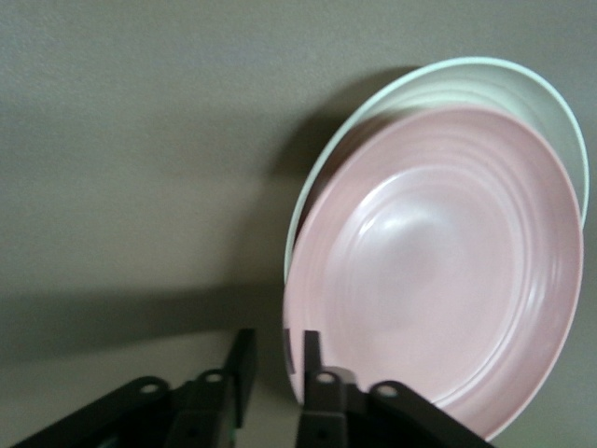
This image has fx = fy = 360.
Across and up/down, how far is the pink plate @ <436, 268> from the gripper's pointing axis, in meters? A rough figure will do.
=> right 0.08 m and up 0.04 m
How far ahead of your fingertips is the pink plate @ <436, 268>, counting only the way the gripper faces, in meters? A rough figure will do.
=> 0.04 m
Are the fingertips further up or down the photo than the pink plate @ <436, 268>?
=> down
